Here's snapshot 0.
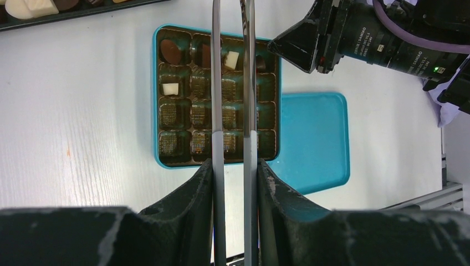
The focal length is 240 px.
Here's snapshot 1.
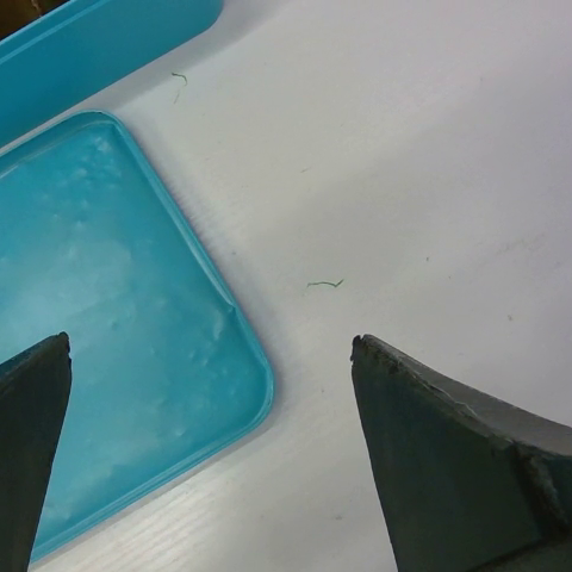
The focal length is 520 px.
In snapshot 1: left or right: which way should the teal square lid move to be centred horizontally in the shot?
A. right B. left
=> A. right
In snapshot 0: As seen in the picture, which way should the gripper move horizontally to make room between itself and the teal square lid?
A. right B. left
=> B. left
